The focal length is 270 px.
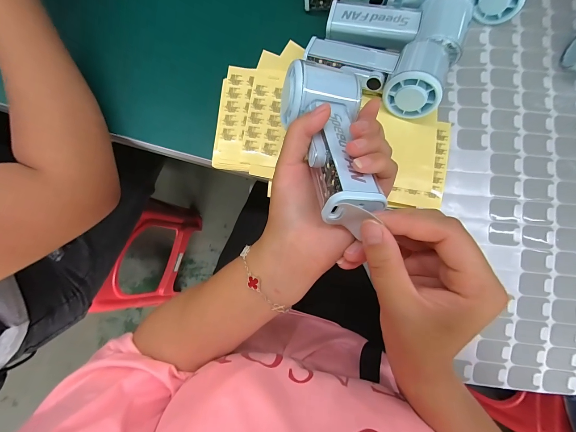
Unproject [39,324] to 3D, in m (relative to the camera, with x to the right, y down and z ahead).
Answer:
(-0.401, 0.175, 0.439)

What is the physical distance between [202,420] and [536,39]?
1.718 ft

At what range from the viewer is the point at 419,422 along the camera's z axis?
0.211 metres

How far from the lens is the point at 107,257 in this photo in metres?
0.518

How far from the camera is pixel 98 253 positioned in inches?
19.29

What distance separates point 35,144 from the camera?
0.260 metres

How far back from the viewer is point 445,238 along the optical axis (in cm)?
14.8

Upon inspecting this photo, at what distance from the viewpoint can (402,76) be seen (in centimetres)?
27.4

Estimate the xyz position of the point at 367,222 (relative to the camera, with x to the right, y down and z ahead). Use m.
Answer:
(0.046, 0.004, 0.159)

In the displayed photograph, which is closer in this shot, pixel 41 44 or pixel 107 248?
pixel 41 44

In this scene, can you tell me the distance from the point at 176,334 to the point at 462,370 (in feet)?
1.018

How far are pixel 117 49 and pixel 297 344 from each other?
0.451 metres

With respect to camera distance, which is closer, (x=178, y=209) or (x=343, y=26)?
(x=343, y=26)

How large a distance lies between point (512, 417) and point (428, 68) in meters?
0.816

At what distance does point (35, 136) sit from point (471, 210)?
0.455 m

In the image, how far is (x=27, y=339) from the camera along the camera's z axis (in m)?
0.424

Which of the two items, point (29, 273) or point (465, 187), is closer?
point (465, 187)

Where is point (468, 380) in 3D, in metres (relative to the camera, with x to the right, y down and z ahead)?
(0.202, 0.185, 0.305)

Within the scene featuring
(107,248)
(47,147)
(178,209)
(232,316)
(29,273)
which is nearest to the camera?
(232,316)

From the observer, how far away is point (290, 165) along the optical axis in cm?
19.6

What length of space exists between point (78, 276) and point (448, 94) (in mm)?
623

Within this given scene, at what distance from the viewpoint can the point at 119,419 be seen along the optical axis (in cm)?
18.9

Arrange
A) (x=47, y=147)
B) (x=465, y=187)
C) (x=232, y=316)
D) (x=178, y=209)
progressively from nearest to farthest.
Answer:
(x=232, y=316) < (x=47, y=147) < (x=465, y=187) < (x=178, y=209)
